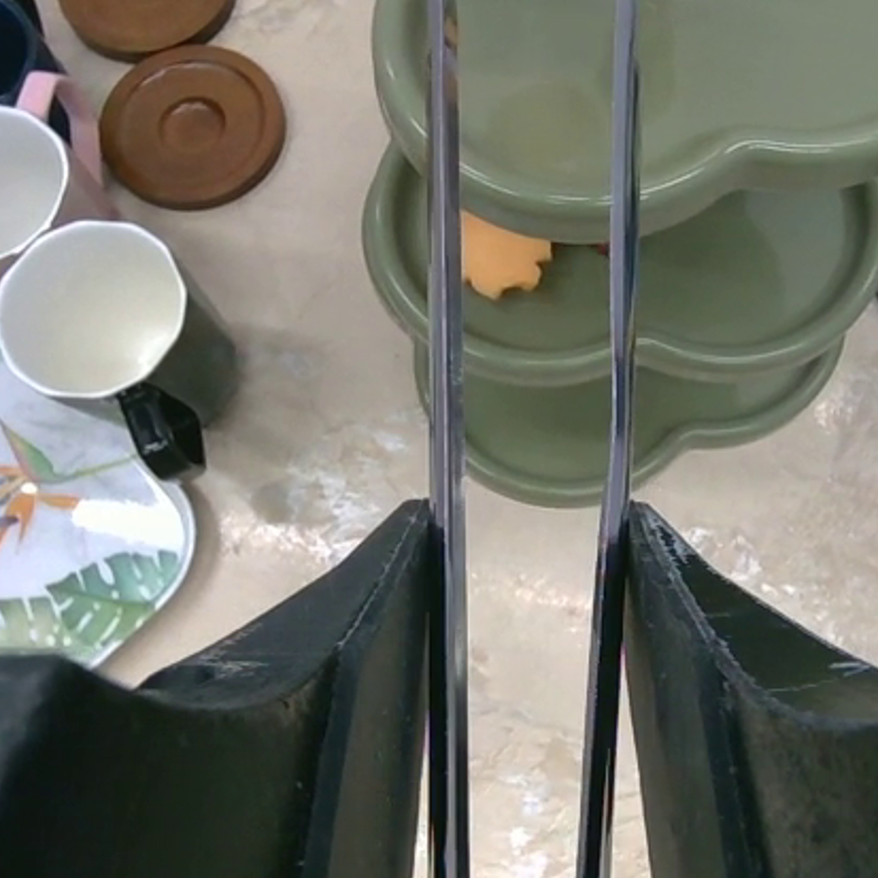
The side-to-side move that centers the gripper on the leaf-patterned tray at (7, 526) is 28.0 centimeters left.
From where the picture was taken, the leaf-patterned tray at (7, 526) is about 44.0 centimeters away.
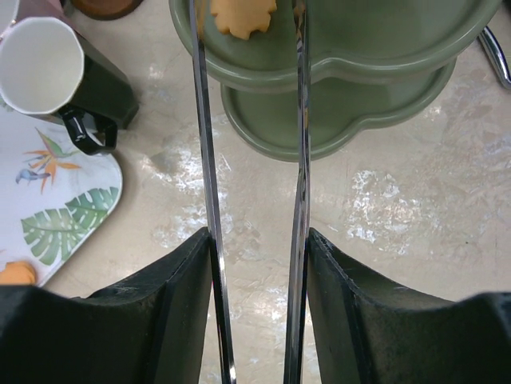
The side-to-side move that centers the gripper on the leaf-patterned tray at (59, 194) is 23.8 centimeters left.
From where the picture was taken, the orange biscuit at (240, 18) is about 20.4 centimeters away.
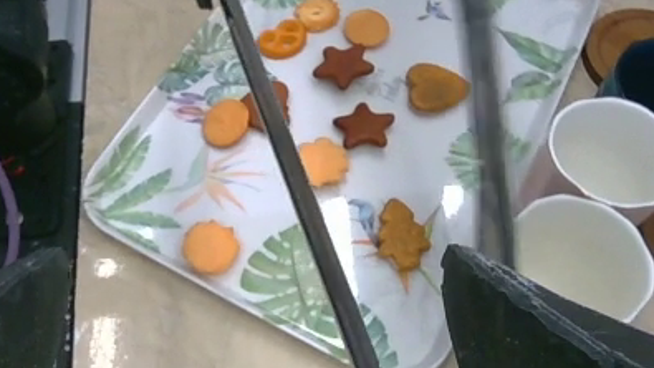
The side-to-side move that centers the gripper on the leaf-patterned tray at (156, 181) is 8.3 centimeters left.
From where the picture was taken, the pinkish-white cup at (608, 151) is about 42.8 centimeters away.
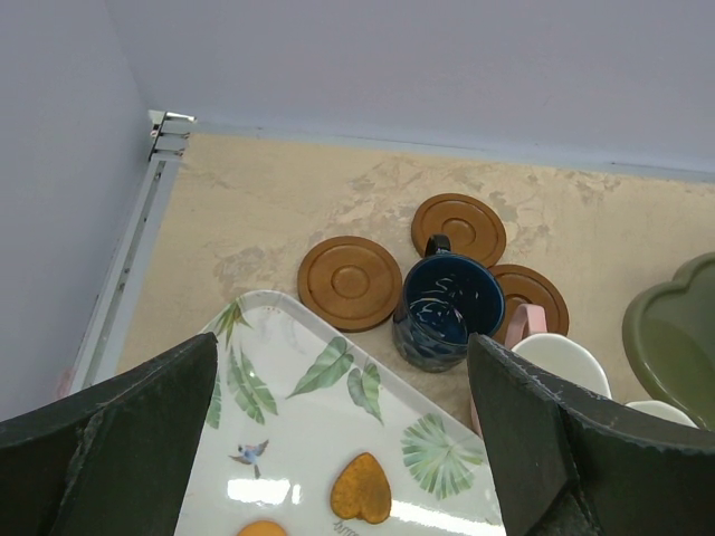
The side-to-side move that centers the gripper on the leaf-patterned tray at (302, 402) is 4.7 centimeters left.
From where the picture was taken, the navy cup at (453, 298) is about 41.9 centimeters away.
